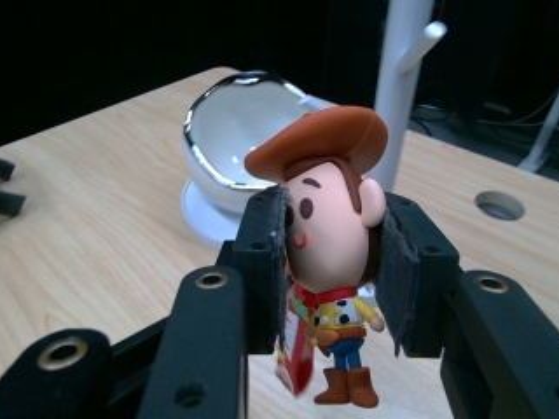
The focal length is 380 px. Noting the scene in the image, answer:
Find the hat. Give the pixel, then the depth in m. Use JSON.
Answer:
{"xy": [322, 138], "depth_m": 0.098}

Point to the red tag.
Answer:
[296,348]

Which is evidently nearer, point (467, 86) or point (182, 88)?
point (182, 88)

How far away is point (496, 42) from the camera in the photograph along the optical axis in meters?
1.37

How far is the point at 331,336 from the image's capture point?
8.8 centimetres

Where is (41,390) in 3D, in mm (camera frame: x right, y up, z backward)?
(-32, -24, -52)

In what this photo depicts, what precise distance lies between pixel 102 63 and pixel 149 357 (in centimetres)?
126.5

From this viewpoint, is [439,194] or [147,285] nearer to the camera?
[147,285]

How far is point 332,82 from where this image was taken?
1.63 metres

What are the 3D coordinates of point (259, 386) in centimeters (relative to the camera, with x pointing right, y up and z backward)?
(-1.3, -12.0, -25.8)

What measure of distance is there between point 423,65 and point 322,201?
6.441 feet

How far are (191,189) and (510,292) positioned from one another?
0.37 m

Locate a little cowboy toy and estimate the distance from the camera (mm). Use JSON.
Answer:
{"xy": [331, 254], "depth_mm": 92}

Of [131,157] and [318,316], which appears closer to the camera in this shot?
[318,316]

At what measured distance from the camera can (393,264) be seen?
8.4 cm

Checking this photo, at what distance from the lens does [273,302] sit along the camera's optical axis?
7.8 centimetres

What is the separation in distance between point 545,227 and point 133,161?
46.8cm

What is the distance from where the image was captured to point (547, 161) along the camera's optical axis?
1533 millimetres

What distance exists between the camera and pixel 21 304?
1.052 ft

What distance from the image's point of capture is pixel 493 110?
6.085 ft
